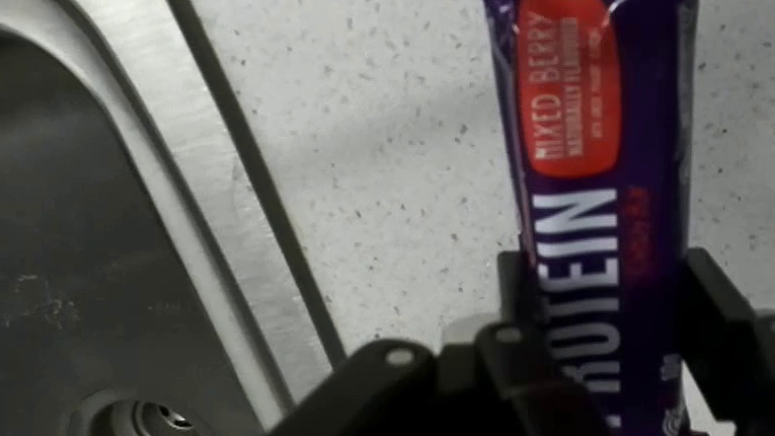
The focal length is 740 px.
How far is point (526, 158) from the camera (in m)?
0.141
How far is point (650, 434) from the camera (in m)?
0.161
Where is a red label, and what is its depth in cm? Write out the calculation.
Position in the image: (568, 65)
Edges: (517, 86), (619, 81)
Size in pixels = sqrt((619 - 517)**2 + (86 - 81)**2) = 102 px
Actual size ~ 1.8 cm
Distance from the camera = focal length * actual size / size in pixels = 740 * 1.8 / 102 = 13.1 cm
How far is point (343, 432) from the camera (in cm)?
10.3
